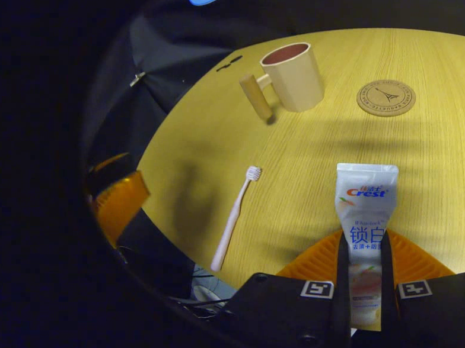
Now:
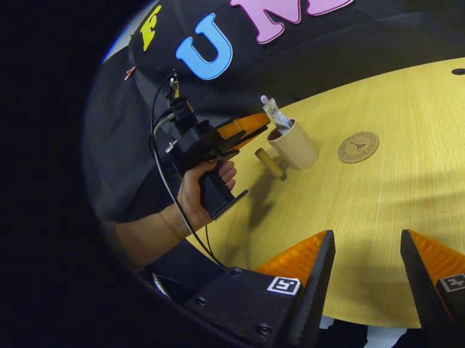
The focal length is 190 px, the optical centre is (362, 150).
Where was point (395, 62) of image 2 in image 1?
[426, 23]
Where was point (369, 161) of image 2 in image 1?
[405, 118]
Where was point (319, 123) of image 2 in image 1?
[325, 62]
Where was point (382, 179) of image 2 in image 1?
[428, 146]
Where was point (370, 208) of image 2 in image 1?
[416, 182]
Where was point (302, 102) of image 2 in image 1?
[301, 39]
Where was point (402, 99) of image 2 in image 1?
[435, 60]
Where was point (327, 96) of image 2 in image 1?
[335, 36]
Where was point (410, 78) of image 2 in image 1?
[440, 42]
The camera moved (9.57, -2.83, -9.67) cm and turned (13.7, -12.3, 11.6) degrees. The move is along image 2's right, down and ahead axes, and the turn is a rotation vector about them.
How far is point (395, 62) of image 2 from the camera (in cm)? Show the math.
In image 1: (426, 23)
Lens distortion: too large to triangulate
Depth by eye ≈ 58.6 cm
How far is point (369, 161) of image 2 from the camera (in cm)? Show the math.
In image 1: (405, 118)
Lens distortion: too large to triangulate
Depth by eye ≈ 34.0 cm
